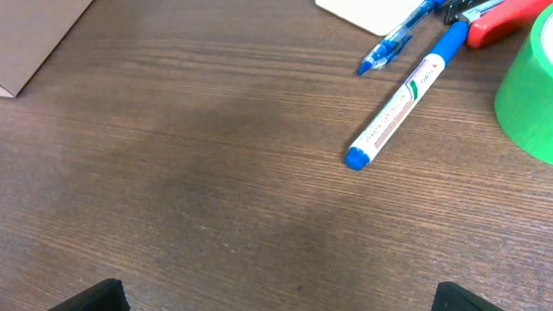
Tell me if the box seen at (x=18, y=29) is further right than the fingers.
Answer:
No.
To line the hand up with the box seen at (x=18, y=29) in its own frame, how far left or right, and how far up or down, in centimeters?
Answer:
25.3 to the left; 7.4 up
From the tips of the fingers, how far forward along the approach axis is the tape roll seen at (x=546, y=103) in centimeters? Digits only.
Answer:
9.5
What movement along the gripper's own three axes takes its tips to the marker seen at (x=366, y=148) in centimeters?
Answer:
5.1 to the right; 0.6 up; 11.4 forward
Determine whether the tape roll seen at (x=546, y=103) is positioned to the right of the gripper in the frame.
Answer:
Yes.
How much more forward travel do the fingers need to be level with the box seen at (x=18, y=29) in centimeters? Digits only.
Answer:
26.2
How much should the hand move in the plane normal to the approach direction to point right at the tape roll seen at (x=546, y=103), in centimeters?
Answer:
13.7 to the right; 3.8 up
